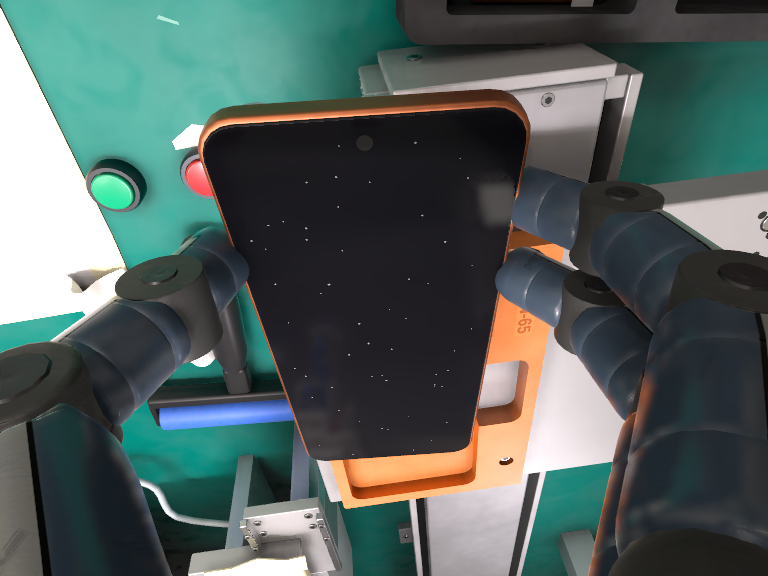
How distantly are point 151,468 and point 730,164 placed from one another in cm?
54.6

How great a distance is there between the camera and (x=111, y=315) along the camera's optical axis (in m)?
0.09

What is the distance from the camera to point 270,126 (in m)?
0.10

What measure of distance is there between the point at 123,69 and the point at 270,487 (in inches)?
16.51

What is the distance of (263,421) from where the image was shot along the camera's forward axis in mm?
392

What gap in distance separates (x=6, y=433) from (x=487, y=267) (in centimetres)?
10.5

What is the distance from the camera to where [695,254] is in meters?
0.08

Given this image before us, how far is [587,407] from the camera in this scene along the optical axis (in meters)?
0.26

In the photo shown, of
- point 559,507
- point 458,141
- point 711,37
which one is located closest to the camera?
point 458,141

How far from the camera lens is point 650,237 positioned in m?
0.08

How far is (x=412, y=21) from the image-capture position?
0.693 feet

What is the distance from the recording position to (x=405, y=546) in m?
0.63

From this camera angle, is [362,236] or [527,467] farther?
[527,467]

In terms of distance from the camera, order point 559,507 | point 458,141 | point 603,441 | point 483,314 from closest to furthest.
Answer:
1. point 458,141
2. point 483,314
3. point 603,441
4. point 559,507

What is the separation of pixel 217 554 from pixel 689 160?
1.345 feet

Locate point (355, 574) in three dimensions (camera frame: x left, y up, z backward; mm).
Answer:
(41, -408, -674)

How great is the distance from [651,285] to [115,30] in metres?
0.26

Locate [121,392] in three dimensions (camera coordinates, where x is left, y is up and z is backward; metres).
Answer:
(0.047, -0.019, -0.085)

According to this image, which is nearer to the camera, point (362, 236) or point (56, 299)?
point (362, 236)

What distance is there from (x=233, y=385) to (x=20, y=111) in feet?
0.72

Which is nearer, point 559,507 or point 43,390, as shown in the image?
point 43,390

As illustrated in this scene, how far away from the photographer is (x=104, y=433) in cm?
7.2

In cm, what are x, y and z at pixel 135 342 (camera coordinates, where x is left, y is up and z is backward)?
(4.7, -1.0, -8.9)
